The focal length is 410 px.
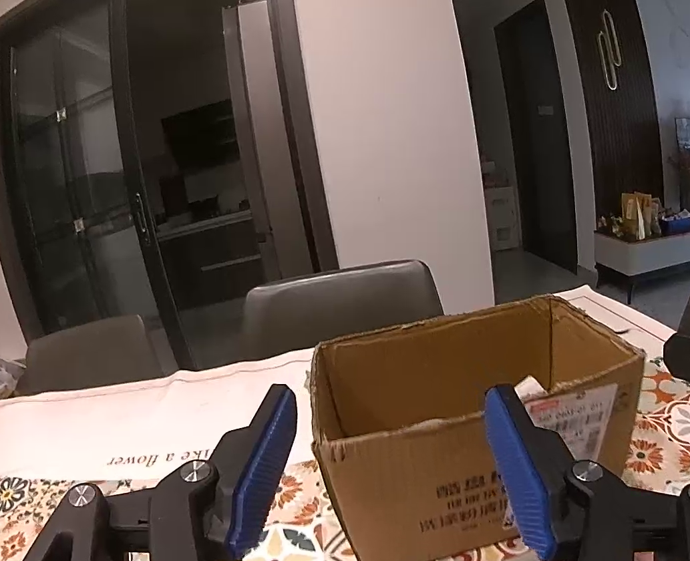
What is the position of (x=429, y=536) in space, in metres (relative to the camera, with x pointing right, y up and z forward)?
(0.057, -0.186, 0.252)

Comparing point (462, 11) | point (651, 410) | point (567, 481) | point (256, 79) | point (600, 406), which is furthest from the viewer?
point (462, 11)

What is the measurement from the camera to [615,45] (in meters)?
1.878

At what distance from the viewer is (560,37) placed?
6.886ft

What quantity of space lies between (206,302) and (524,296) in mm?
2554

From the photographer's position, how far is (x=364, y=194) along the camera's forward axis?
4.720ft

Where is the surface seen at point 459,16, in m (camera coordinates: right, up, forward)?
(0.973, 2.430, 3.091)

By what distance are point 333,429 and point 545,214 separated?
321.8 centimetres

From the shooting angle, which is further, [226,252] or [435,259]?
[226,252]

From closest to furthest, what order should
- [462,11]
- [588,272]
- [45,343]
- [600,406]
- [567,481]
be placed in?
[567,481], [600,406], [45,343], [588,272], [462,11]

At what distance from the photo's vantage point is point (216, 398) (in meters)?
0.599

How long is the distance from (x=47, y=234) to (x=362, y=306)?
162.0 cm

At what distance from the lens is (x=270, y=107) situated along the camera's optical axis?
1.465m

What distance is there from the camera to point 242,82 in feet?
5.035

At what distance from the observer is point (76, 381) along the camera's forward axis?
0.726 meters

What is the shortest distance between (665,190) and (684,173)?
22.5cm

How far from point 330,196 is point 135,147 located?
81.9 cm

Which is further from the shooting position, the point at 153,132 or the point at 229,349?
the point at 153,132

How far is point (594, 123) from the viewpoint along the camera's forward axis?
2093mm

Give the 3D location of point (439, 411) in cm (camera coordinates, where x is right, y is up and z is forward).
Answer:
(9.0, -12.9, 38.0)

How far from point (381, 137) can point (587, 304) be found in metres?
0.973

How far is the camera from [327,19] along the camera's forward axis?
1.256m

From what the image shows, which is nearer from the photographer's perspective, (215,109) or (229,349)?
(229,349)
